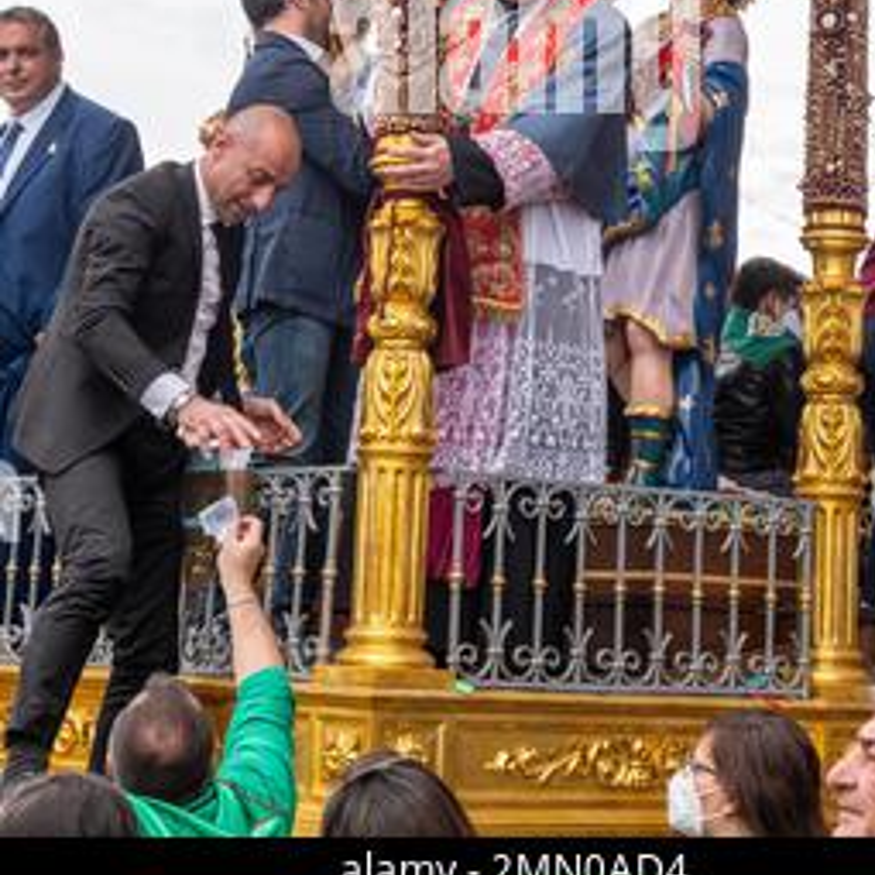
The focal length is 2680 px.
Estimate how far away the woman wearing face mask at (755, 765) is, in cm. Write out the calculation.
Edge pixels: (668, 782), (821, 782)
Physical size ~ 23.2 cm
Apparent size = 821 - 668 = 153 px
Depth = focal length * physical size / apparent size = 2680 * 23.2 / 153 = 406.4 cm
